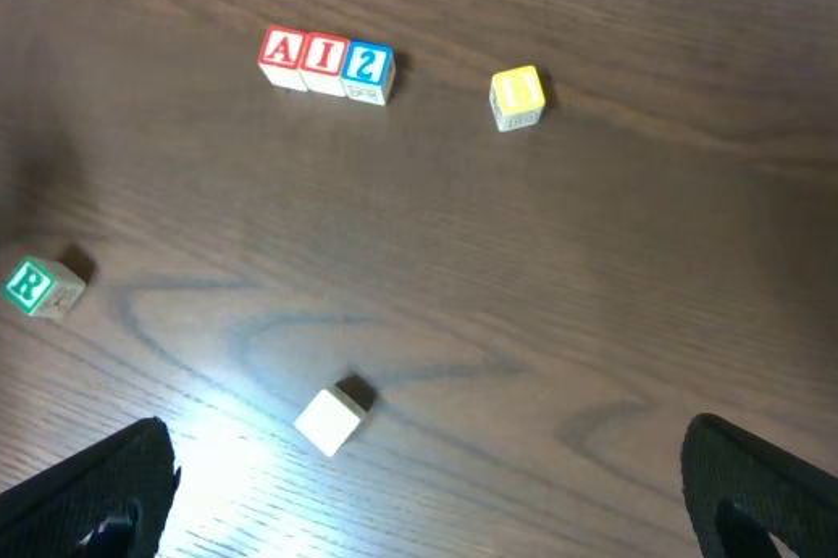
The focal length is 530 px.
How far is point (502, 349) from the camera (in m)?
0.354
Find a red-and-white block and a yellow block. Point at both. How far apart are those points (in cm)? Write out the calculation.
Red-and-white block: at (283, 50), depth ≈ 36.4 cm
Yellow block: at (515, 83), depth ≈ 35.1 cm
Offset across the image ≈ 16.2 cm
Depth offset = 36.4 - 35.1 = 1.3 cm
Straight-line distance = √(offset across the image² + depth offset²) = √(16.2² + 1.3²) = 16.3 cm
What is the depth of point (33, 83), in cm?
40.5
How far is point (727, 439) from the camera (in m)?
0.081
